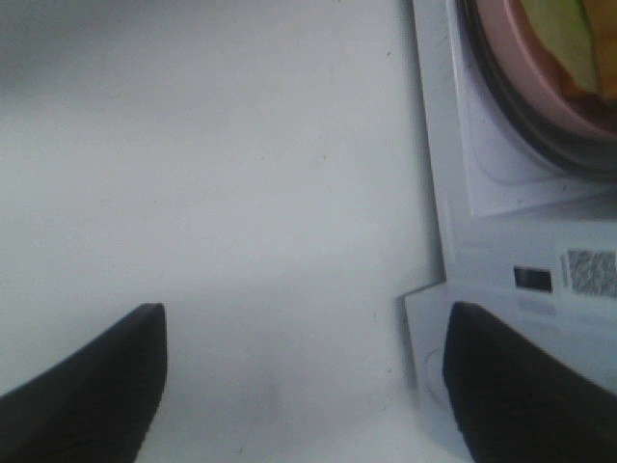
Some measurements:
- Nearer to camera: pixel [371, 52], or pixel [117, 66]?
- Pixel [117, 66] is in front.
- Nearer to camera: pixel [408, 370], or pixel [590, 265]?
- Pixel [590, 265] is in front.
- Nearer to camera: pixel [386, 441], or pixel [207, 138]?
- Pixel [207, 138] is in front.
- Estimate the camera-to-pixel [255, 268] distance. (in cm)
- 27.2 cm or so.
